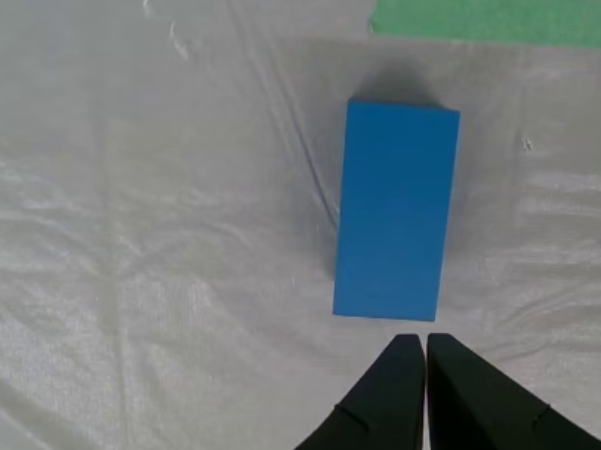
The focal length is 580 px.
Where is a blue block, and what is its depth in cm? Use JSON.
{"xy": [398, 145], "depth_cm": 20.7}
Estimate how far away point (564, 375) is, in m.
0.277
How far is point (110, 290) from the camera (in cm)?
26.1
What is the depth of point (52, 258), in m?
0.256
